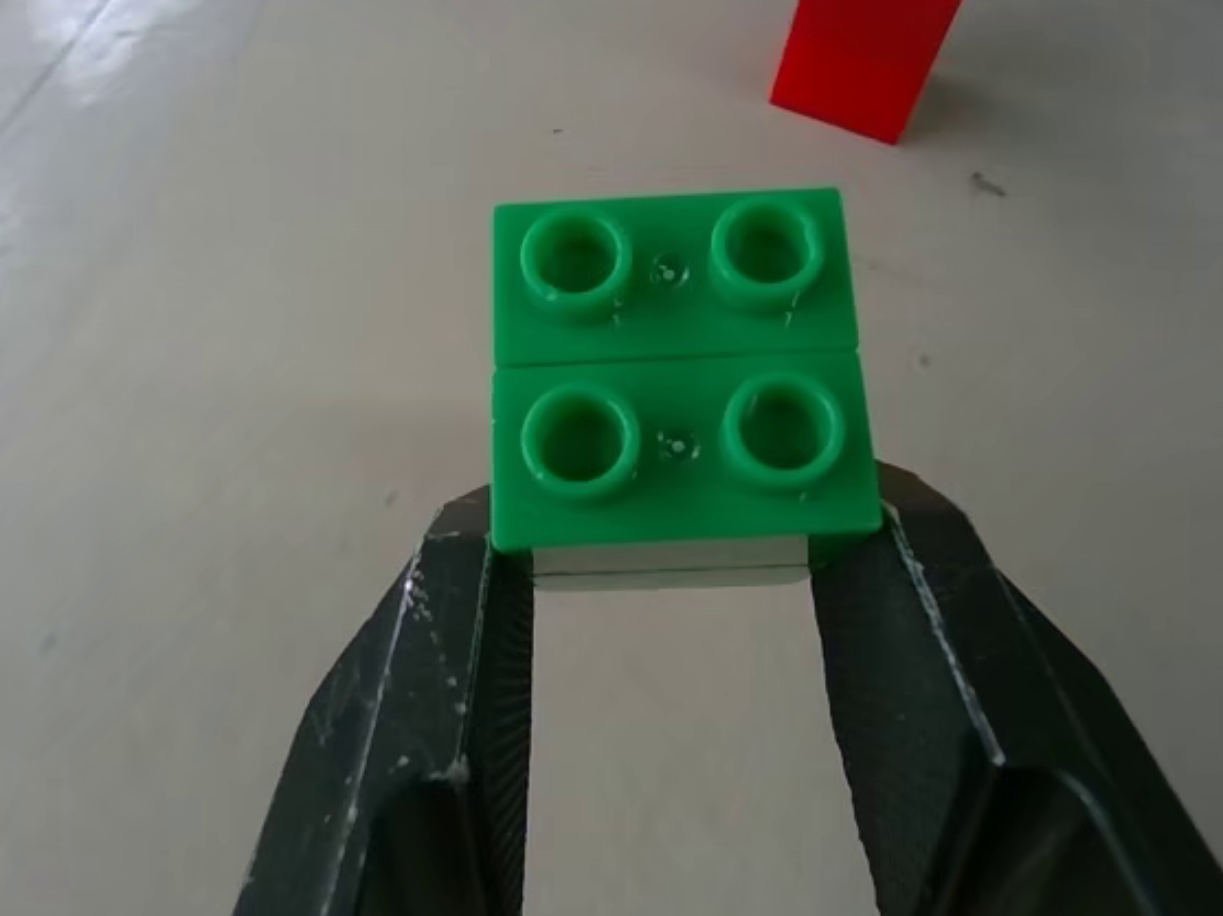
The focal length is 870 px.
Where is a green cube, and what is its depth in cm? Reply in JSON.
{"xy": [679, 400], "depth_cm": 8.0}
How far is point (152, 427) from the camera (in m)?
0.159
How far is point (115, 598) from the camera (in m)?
0.146
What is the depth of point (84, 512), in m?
0.153
